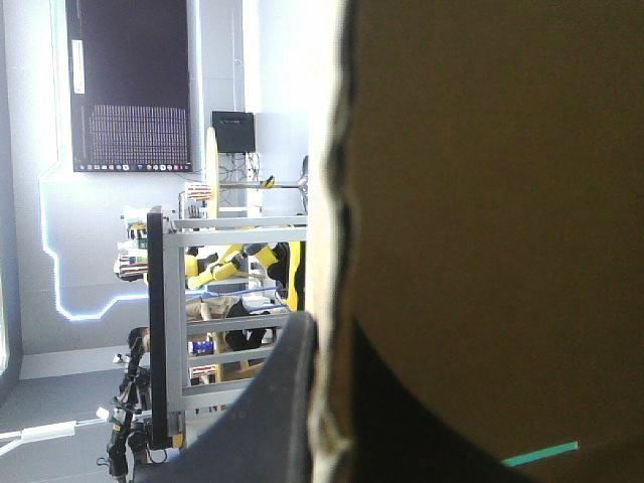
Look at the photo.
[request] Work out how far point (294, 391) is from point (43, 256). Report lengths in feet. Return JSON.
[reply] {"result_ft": 19.4}
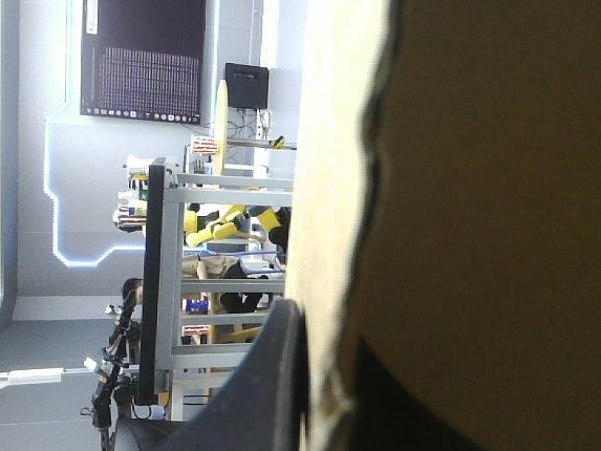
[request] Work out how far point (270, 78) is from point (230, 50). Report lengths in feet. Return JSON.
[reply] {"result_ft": 2.0}
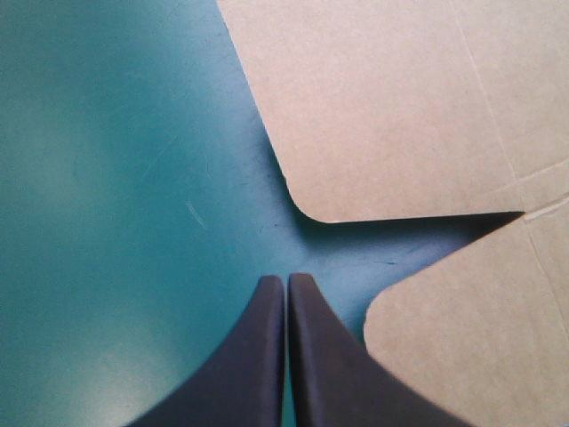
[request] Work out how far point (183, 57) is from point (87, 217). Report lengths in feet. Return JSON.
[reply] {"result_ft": 0.4}
